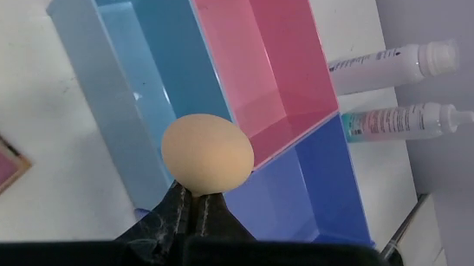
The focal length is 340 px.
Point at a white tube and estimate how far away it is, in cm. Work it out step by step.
Location: (412, 63)
Opposite edges: (391, 49), (399, 85)
Span in the image = √((399 − 391)² + (85 − 49)²) = 37 px
Physical span ≈ 4.1 cm
Depth = focal length × physical span ÷ span in the image = 340 × 4.1 ÷ 37 = 37.7 cm
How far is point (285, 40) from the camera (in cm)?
36.8
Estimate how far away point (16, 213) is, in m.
0.227
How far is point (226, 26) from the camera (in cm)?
35.4
